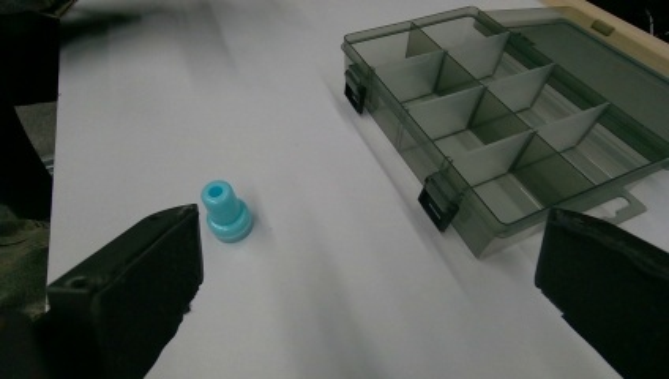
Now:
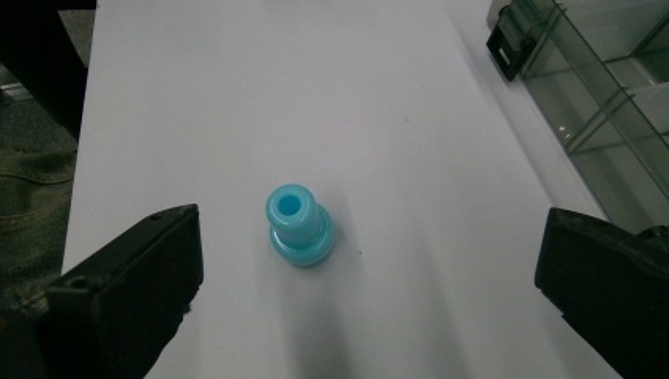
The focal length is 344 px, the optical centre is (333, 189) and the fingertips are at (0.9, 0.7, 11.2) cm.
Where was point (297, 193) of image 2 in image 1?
[221, 184]
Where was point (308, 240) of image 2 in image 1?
[230, 218]
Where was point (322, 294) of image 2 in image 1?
[244, 258]
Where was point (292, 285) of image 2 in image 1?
[221, 256]
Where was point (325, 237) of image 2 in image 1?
[244, 217]
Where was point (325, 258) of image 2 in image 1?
[245, 235]
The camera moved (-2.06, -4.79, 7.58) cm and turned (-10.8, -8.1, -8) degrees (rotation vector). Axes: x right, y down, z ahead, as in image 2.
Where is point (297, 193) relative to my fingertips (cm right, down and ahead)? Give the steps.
Same point in image 1: (221, 184)
Lens distortion: small
Without the rotation = (221, 184) rotated by (10.8, 8.1, 8) degrees = (277, 107)
Disparity in y = 107 - 193 = -86 px
Pixels from centre = 107 - 189 = -82 px
Depth = (focal length * move down - pixels from centre * move ahead) / disparity = (344 * (-4.79) - (-82) * 7.58) / (-86) = (-1647.76 - (-621.56)) / (-86) = -1026.2 / (-86) = 11.9 cm
Right of the camera = (x - centre x) * depth / focal length = (297 - 333) * 11.9 / 344 = -1.2 cm
Down from the camera = (y - centre y) * depth / focal length = (193 - 189) * 11.9 / 344 = 0.1 cm
From the fingertips = (right, down, depth) - fingertips = (-1.2, 0.1, 11.9) - (0.9, 0.7, 11.2) = (-2.1, -0.6, 0.7) cm
Is that point where the fingertips would close? maybe
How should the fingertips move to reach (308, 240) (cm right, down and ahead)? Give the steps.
Same point in image 1: (230, 218)
Lens distortion: small
Without the rotation = (230, 218) rotated by (10.8, 8.1, 8) degrees = (282, 142)
Disparity in y = 142 - 240 = -98 px
Pixels from centre = 142 - 189 = -47 px
Depth = (focal length * move down - pixels from centre * move ahead) / disparity = (344 * (-4.79) - (-47) * 7.58) / (-98) = (-1647.76 - (-356.26)) / (-98) = -1291.5 / (-98) = 13.2 cm
Right of the camera = (x - centre x) * depth / focal length = (308 - 333) * 13.2 / 344 = -1.0 cm
Down from the camera = (y - centre y) * depth / focal length = (240 - 189) * 13.2 / 344 = 2.0 cm
From the fingertips = (right, down, depth) - fingertips = (-1.0, 2.0, 13.2) - (0.9, 0.7, 11.2) = (-1.9, 1.3, 2.0) cm
Is that point where the fingertips would close? no
